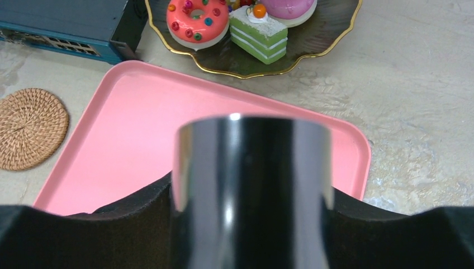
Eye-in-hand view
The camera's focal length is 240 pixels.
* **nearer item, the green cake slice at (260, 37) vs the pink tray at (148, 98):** green cake slice
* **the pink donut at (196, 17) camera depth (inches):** 9.9
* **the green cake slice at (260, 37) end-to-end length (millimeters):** 68
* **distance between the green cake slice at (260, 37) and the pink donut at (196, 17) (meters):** 0.072
